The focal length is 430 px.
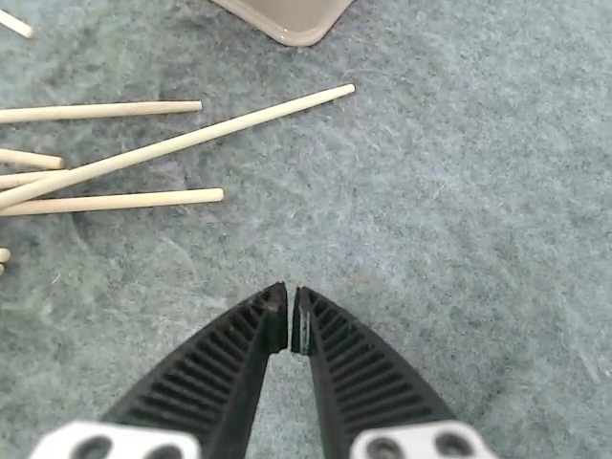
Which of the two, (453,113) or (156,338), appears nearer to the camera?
(156,338)

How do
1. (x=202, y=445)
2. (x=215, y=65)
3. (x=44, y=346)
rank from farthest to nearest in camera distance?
(x=215, y=65) → (x=44, y=346) → (x=202, y=445)

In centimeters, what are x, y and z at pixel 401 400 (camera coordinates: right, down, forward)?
(2.0, 3.4, 8.6)

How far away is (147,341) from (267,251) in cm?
6.0

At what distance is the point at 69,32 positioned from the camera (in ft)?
0.70

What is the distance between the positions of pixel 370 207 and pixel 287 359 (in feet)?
0.25

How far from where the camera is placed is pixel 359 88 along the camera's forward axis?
0.725ft

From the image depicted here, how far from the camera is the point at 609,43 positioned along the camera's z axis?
9.84 inches

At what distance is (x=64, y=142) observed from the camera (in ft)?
0.64

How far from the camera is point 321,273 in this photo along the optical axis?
0.19 metres

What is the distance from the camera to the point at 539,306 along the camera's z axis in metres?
0.20

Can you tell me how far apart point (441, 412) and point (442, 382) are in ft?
0.35

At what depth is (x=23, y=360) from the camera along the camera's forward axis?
0.541 feet

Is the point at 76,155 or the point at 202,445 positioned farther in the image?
the point at 76,155

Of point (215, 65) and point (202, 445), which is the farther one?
point (215, 65)

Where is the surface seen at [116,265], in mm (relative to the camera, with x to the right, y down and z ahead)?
(-77, 16, 180)

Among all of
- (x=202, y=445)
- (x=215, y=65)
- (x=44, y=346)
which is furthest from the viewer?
(x=215, y=65)

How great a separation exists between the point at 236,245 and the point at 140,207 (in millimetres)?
45

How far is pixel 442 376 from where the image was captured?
182 mm

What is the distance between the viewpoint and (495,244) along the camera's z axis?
203mm

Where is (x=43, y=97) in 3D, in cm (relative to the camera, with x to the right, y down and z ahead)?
(-11.9, -6.0, 20.0)

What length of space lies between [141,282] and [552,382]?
0.585 feet

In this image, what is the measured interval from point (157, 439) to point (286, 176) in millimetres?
144
